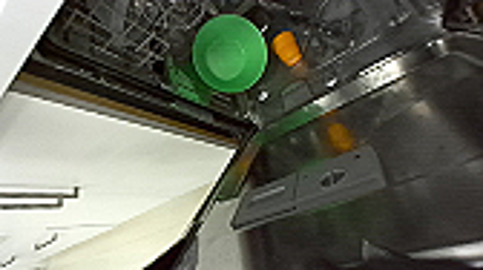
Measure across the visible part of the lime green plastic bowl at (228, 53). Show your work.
True span ≈ 20.0 cm
Edge pixels: (194, 53), (265, 53)
Span in pixels = 265 - 194 = 71 px
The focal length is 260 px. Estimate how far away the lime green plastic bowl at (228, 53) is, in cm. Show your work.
Depth = focal length × true span / span in pixels = 260 × 20.0 / 71 = 73.2 cm
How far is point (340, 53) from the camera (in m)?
0.667
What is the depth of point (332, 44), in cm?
68.1
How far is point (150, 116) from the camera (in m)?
0.616
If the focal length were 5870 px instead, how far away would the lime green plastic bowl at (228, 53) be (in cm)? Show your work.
Depth = focal length × true span / span in pixels = 5870 × 20.0 / 71 = 1653.5 cm
